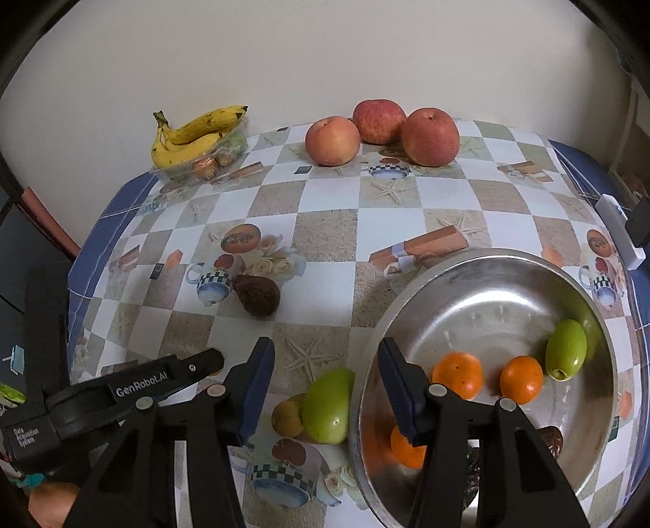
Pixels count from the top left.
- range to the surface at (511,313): 161 millimeters
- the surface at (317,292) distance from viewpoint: 212 millimeters
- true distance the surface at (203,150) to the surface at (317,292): 301 millimeters
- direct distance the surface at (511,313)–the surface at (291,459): 205 millimeters
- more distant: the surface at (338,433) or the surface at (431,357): the surface at (431,357)
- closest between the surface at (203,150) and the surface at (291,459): the surface at (291,459)
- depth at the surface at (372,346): 148 millimeters
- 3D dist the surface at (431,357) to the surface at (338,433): 86 millimeters
